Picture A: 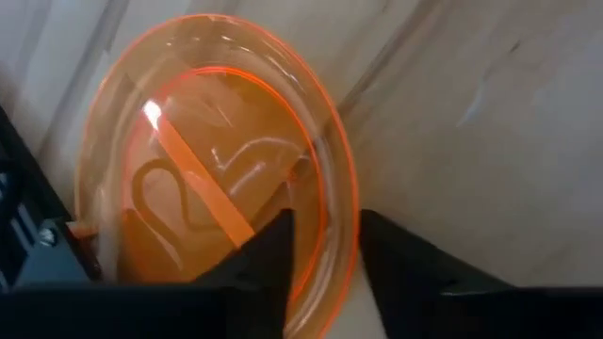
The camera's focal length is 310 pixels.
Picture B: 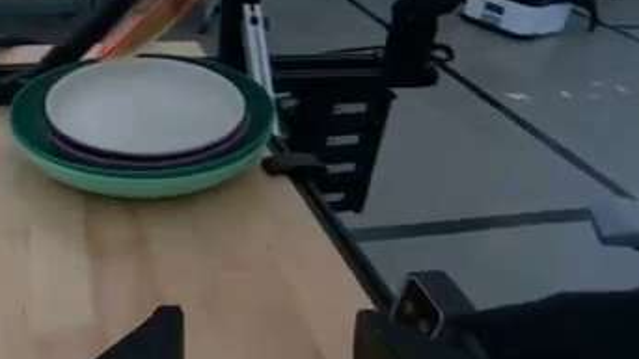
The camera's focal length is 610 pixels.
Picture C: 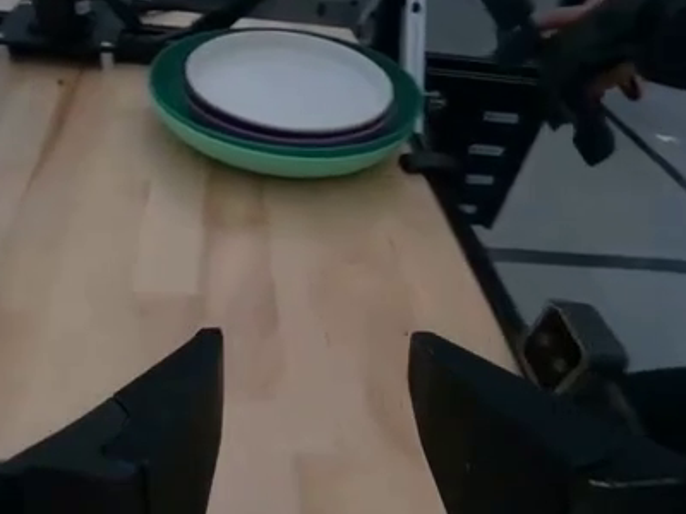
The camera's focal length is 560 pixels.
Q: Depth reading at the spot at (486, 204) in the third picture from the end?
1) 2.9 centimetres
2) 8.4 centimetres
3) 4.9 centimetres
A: 2)
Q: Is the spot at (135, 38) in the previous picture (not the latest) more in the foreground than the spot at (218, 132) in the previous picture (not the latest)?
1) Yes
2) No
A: 2)
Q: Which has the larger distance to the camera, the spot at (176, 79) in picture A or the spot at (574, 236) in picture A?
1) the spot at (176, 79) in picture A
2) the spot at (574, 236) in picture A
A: 1)
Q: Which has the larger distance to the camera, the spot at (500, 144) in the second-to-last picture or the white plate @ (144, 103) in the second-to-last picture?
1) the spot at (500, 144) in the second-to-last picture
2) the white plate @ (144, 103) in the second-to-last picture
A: 1)
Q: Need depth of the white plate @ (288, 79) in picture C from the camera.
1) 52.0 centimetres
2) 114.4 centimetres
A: 1)
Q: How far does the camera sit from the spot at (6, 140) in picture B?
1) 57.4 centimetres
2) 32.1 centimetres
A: 1)
